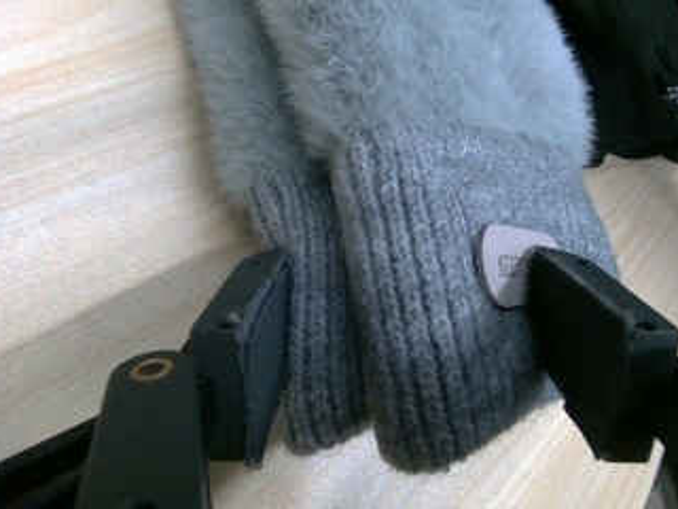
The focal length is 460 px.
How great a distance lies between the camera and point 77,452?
63 millimetres

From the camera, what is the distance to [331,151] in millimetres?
97

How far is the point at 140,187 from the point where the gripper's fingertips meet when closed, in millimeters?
72

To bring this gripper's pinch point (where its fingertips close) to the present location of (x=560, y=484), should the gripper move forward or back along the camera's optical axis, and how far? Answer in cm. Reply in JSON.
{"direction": "forward", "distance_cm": 3.5}

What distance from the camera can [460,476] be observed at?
5.19 inches

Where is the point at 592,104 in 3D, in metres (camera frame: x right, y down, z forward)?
(0.121, -0.071, 0.210)

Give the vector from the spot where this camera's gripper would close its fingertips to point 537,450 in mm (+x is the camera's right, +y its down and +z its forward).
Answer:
(48, 57, 35)

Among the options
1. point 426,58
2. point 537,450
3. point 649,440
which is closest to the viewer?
point 649,440

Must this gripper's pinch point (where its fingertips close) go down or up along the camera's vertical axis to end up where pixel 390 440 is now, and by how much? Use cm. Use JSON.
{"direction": "down", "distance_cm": 3.1}

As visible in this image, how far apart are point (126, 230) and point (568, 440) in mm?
155

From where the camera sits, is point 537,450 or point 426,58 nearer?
point 426,58

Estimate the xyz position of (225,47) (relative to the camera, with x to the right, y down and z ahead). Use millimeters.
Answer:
(-32, -58, 132)

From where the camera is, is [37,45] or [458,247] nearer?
[458,247]

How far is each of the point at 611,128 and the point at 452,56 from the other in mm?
135

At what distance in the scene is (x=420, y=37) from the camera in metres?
0.115

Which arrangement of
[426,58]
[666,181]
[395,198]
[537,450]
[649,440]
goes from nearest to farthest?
[649,440]
[395,198]
[426,58]
[537,450]
[666,181]

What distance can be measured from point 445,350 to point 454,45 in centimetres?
7.9

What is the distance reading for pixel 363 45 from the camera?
0.107 meters

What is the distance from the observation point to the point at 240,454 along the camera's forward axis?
0.232 feet

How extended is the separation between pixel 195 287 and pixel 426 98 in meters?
0.074

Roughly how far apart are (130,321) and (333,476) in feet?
0.205

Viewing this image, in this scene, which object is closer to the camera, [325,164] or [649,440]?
[649,440]

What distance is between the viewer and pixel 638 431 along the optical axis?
6.7 centimetres

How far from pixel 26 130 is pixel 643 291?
236mm

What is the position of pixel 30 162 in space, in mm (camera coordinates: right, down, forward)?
(-70, -21, 110)

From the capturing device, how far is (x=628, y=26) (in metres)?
0.258

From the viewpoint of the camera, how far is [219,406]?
0.069 metres
